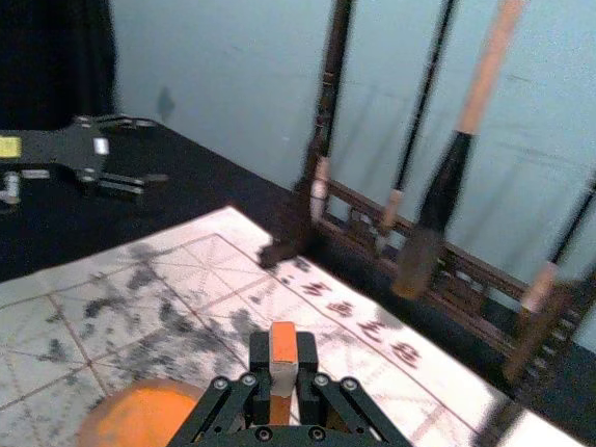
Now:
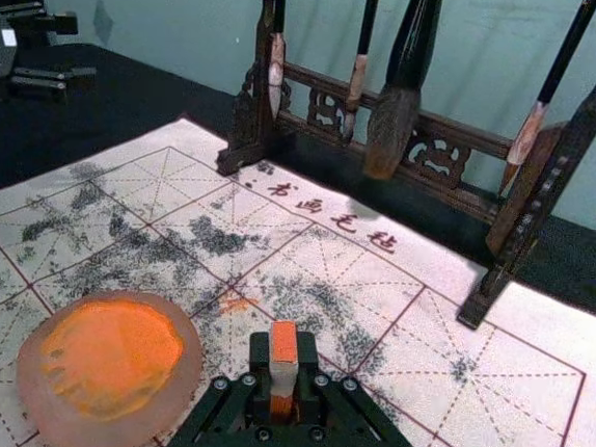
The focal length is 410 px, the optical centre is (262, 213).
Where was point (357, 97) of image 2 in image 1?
[391, 224]
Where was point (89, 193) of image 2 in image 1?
[143, 275]
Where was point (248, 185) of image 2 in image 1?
[285, 281]
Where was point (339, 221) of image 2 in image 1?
[365, 328]
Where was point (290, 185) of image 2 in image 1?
[323, 285]
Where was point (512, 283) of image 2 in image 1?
[528, 413]
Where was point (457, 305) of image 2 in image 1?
[472, 429]
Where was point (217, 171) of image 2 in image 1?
[258, 263]
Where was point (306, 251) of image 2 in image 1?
[333, 355]
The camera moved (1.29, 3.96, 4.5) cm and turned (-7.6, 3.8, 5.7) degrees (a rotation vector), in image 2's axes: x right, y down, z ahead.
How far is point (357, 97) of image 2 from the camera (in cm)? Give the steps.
Match in image 1: (391, 224)
Lens distortion: small
With the camera's turn undone = (391, 224) rotated by (7.6, -3.8, -5.7) degrees = (360, 158)
Disparity in y = 158 - 97 = 61 px
Pixels from centre = 158 - 213 = -55 px
Depth = (focal length · move down - pixels from centre · move ahead) / disparity = (410 · 3.96 - (-55) · 4.5) / 61 = (1623.6 - (-247.5)) / 61 = 1871.1 / 61 = 30.7 cm
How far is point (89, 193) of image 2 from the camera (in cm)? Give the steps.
Match in image 1: (143, 275)
Lens distortion: small
With the camera's turn undone = (143, 275) rotated by (7.6, -3.8, -5.7) degrees = (119, 234)
Disparity in y = 234 - 193 = 41 px
Pixels from centre = 234 - 213 = 21 px
Depth = (focal length · move down - pixels from centre · move ahead) / disparity = (410 · 3.96 - 21 · 4.5) / 41 = (1623.6 - 94.5) / 41 = 1529.1 / 41 = 37.3 cm
